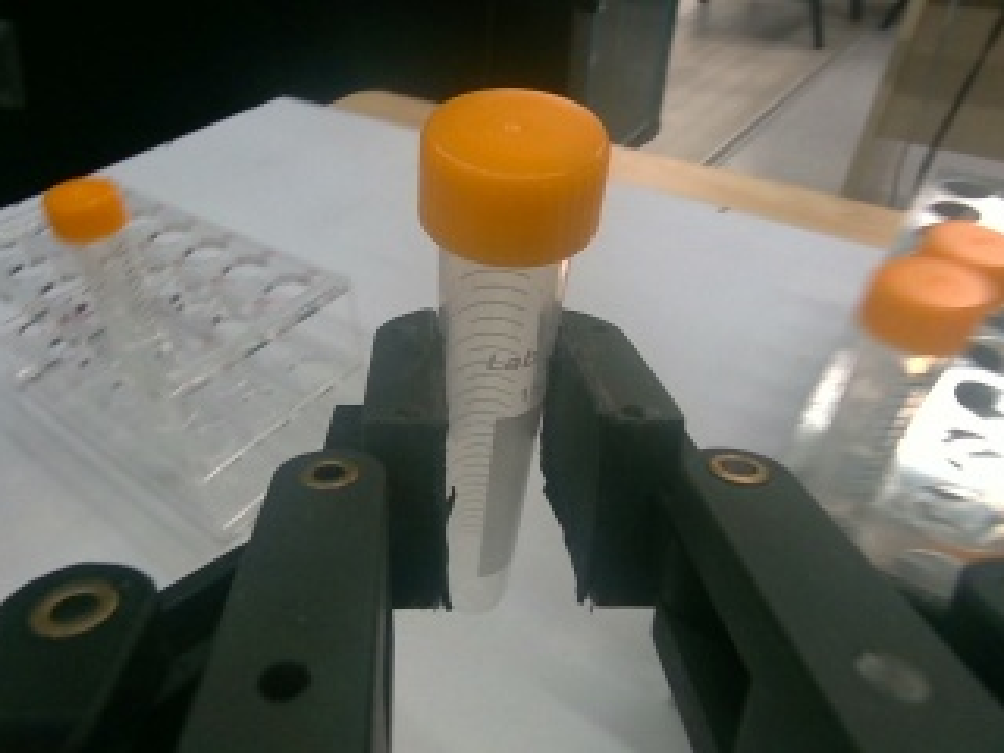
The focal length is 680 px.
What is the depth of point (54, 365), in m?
0.319
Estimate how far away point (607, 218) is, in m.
0.421
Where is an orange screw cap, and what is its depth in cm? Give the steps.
Pixel: (83, 202)
Edges: (51, 221), (120, 198)
Size in the image = sqrt((120 - 51)^2 + (221 - 198)^2) = 73 px
Real size: about 1.9 cm
Distance from the camera = focal length * real size / size in the image = 680 * 1.9 / 73 = 17.7 cm
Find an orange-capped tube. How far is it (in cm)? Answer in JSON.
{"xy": [512, 180], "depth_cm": 6.4}
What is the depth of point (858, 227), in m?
0.434
